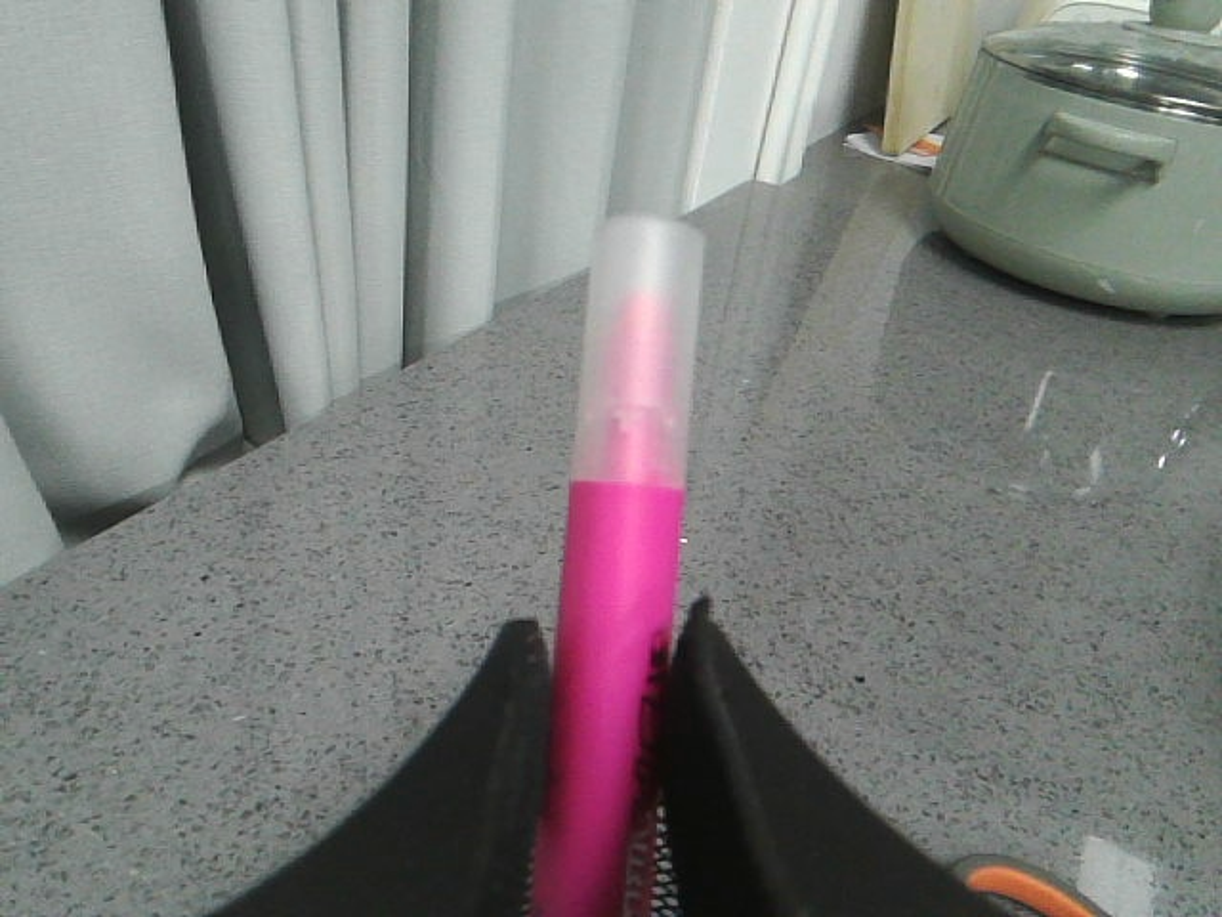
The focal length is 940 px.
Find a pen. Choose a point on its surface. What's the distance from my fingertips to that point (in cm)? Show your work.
Where the fingertips would meet: at (609, 688), depth ≈ 11.6 cm
Pen: at (638, 354), depth ≈ 11.6 cm
Forward = object depth - fingertip depth = 11.6 - 11.6 = 0.0 cm
Right of the fingertips ≈ 0.4 cm
Down from the fingertips ≈ -4.1 cm
Total distance = sqrt(forward^2 + right^2 + down^2) = sqrt(0.0^2 + 0.4^2 + (-4.1)^2) = 4.1 cm
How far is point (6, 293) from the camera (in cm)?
31.2
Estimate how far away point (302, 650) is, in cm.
30.4
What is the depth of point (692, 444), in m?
0.432
